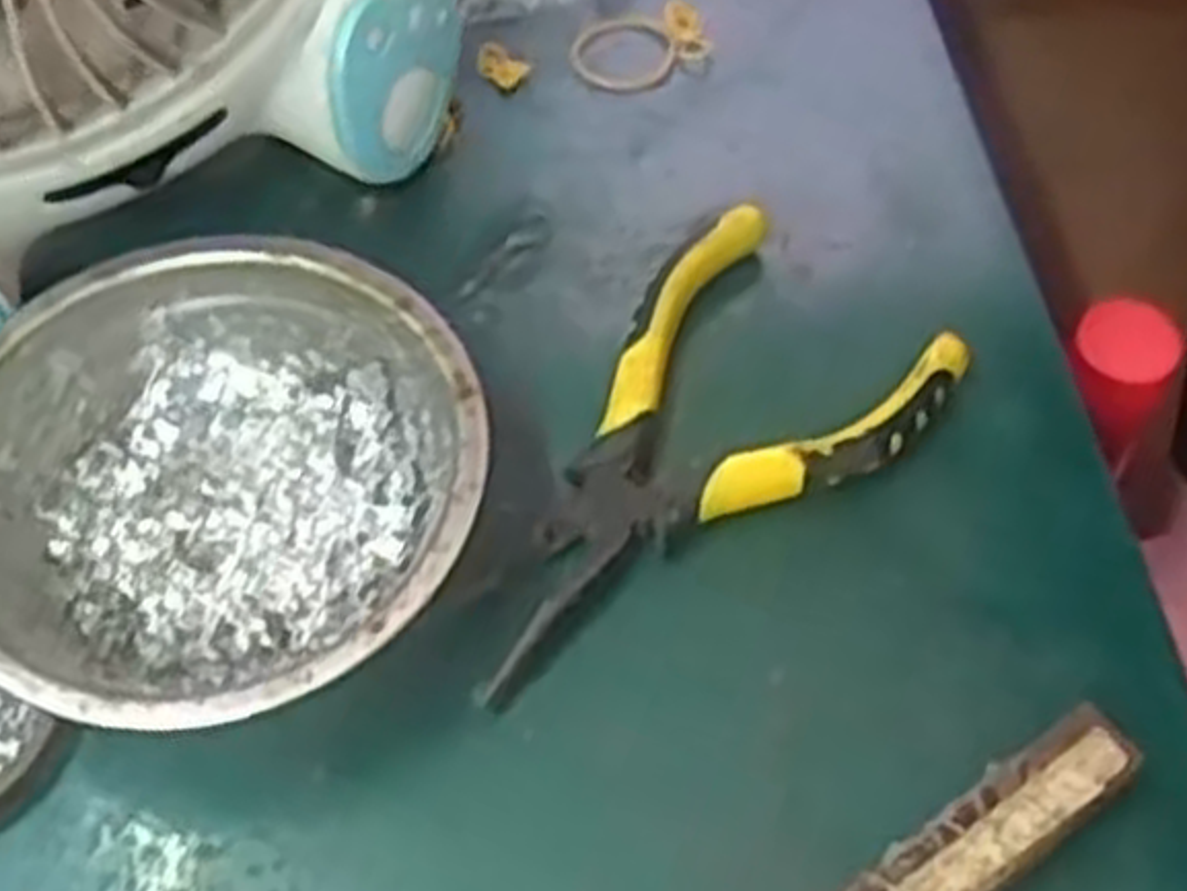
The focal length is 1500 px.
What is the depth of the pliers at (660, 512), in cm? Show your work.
Edge pixels: (763, 248), (476, 699)
Physical size parallel to the image plane ≈ 13.7 cm
Apparent size = sqrt((763 - 476)^2 + (699 - 248)^2) = 535 px
Distance = focal length * physical size / apparent size = 1500 * 13.7 / 535 = 38.4 cm
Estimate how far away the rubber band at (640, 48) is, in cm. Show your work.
Edge pixels: (571, 68), (706, 33)
Physical size parallel to the image plane ≈ 4.4 cm
Apparent size = sqrt((706 - 571)^2 + (68 - 33)^2) = 139 px
Distance = focal length * physical size / apparent size = 1500 * 4.4 / 139 = 47.5 cm
